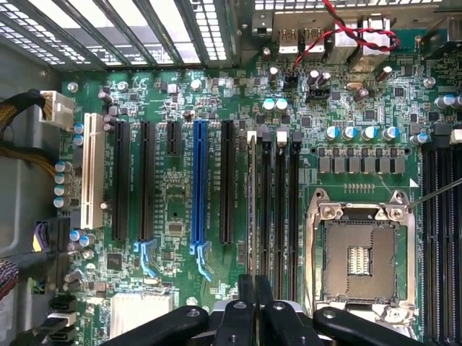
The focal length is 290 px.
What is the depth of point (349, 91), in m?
0.209
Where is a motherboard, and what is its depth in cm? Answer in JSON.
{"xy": [214, 176], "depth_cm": 21.6}
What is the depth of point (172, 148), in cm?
21.1
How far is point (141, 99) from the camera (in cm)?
22.3
